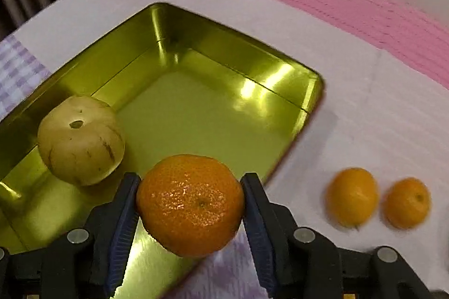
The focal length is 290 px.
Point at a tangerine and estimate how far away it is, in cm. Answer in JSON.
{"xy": [189, 205], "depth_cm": 9.5}
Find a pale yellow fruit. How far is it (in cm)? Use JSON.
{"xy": [81, 140], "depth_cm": 17.5}
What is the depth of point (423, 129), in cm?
20.3
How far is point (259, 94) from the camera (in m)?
0.244
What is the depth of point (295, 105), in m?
0.232
